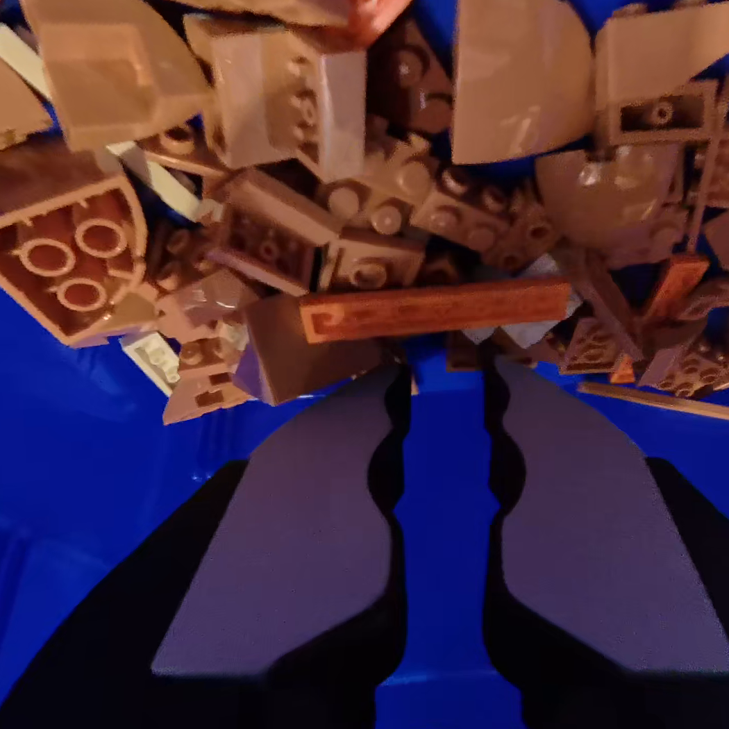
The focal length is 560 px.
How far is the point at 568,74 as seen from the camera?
8.0 cm

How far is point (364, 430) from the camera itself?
0.336 ft

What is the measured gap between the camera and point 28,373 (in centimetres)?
11.4

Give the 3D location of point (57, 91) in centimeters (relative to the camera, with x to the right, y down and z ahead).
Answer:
(-3.7, -3.3, 8.0)

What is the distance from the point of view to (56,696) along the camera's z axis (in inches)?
2.53

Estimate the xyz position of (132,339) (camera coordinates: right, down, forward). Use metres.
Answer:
(-0.048, -0.004, 0.133)

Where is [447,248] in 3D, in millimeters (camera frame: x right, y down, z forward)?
(17, -21, 107)

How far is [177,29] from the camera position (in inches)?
3.28

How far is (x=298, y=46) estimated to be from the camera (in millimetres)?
75

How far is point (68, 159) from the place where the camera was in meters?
0.092

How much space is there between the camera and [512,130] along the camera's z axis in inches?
3.37

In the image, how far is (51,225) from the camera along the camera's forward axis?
0.093 metres
